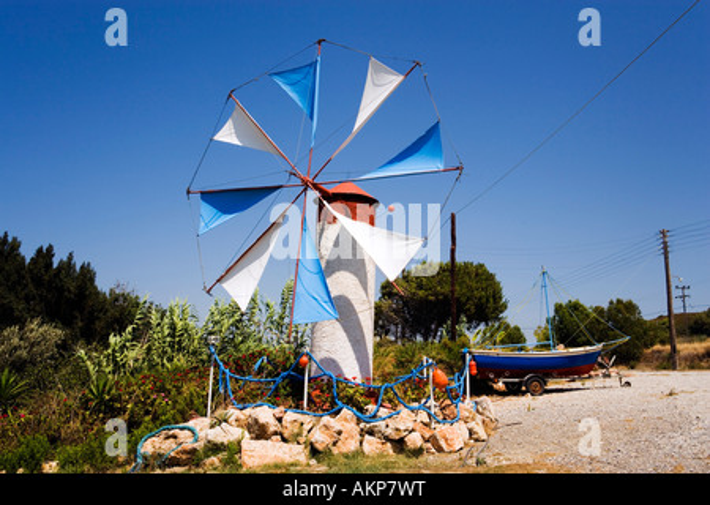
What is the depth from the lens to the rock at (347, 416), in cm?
854.7
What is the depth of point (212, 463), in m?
7.336
